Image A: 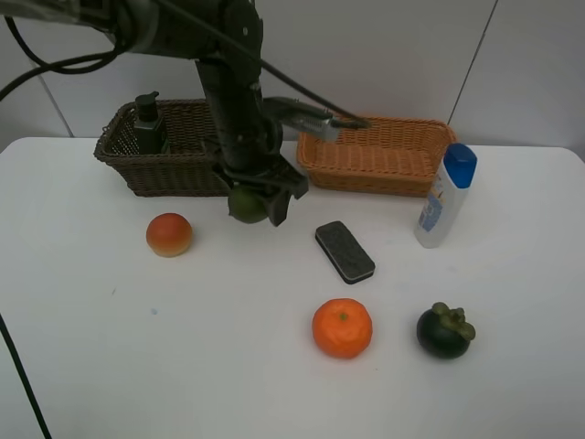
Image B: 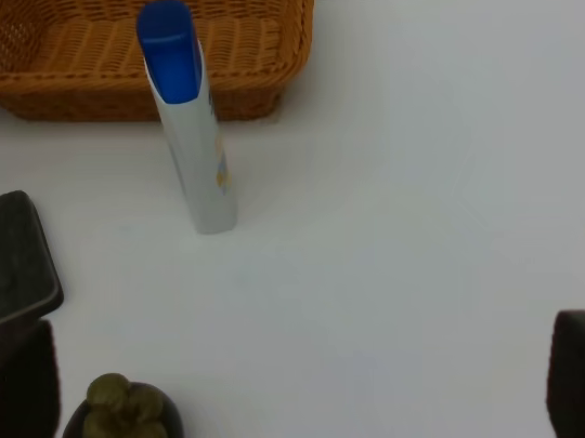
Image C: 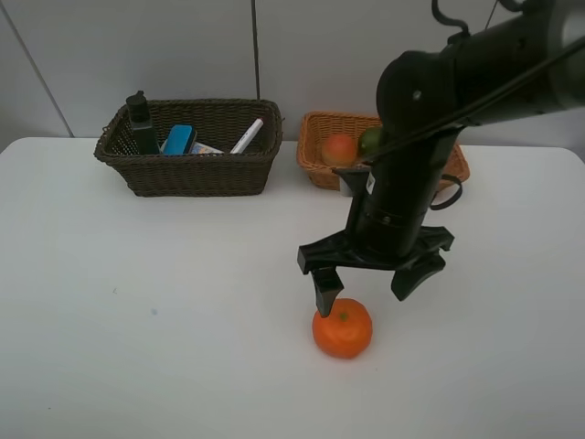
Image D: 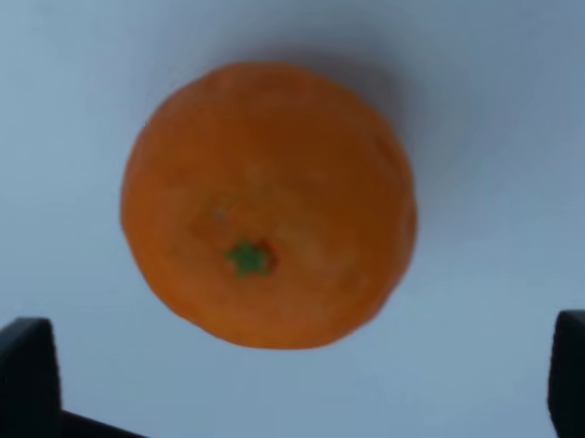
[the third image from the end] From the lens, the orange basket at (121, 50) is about 62 centimetres away.
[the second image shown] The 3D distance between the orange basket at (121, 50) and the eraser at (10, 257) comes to 25 centimetres.
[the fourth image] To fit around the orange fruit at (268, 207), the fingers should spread 7 centimetres.
